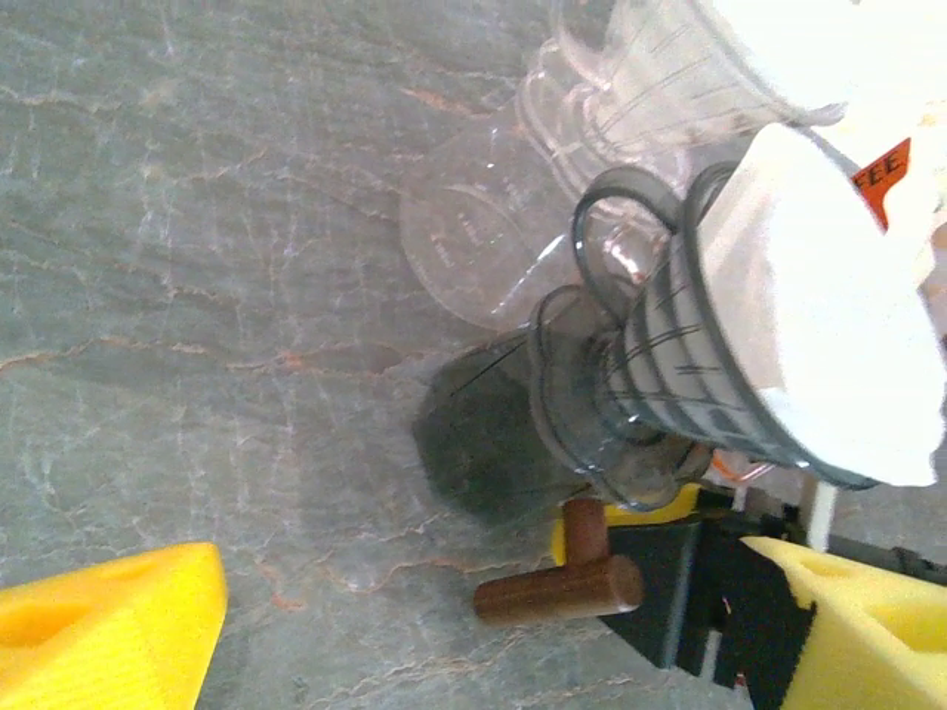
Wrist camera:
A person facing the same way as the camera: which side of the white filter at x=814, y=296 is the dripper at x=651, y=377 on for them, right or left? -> left
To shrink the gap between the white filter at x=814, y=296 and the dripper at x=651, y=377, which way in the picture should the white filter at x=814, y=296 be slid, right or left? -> left
